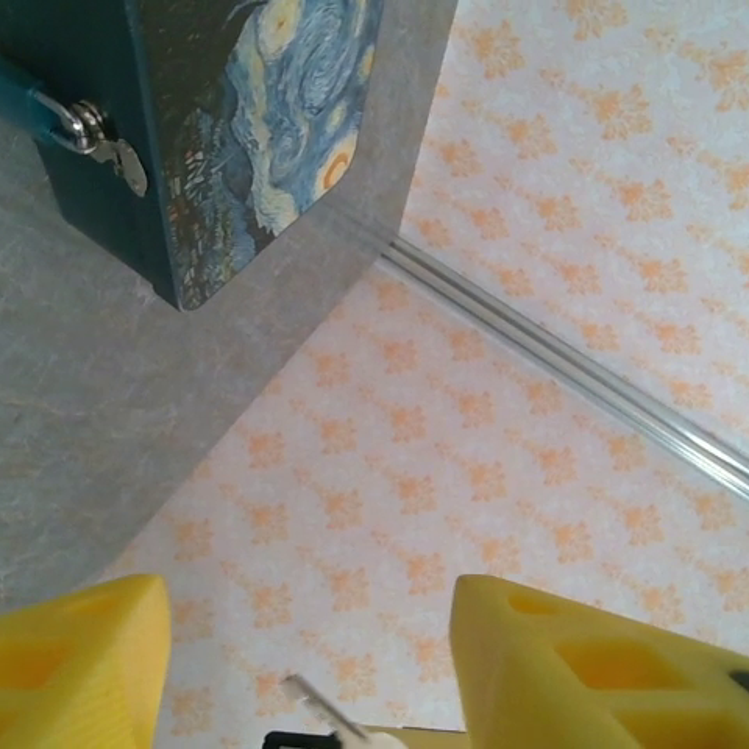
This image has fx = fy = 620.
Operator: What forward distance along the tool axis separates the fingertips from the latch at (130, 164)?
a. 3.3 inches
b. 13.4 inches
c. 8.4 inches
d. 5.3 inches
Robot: d. 5.3 inches
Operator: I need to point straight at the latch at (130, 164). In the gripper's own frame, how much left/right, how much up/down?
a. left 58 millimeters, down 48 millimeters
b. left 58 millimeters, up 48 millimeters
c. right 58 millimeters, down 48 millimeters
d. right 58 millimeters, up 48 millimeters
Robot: b. left 58 millimeters, up 48 millimeters
